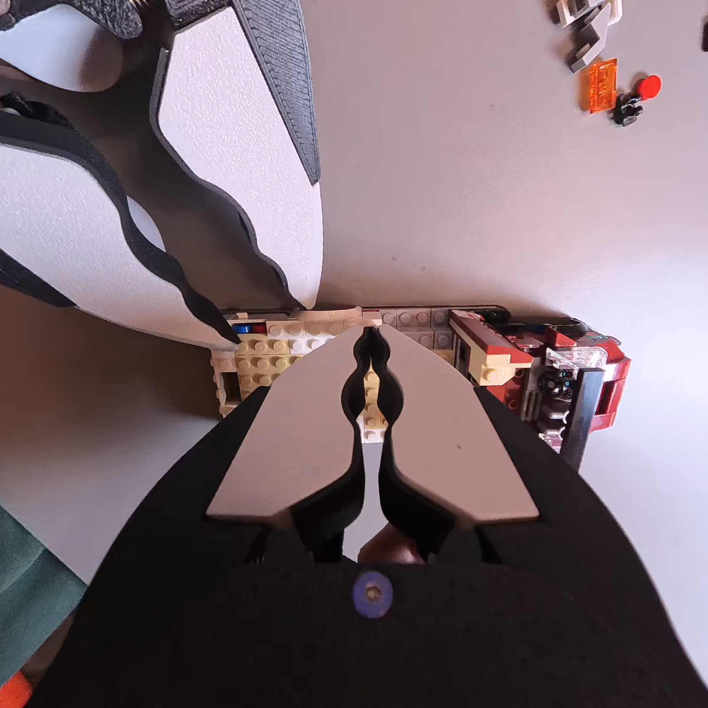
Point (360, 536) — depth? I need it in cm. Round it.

22 cm

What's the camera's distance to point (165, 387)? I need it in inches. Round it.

7 in

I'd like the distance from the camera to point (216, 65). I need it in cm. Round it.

8 cm

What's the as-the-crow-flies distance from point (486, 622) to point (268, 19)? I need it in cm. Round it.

12 cm

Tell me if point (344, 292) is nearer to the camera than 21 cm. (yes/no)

Yes

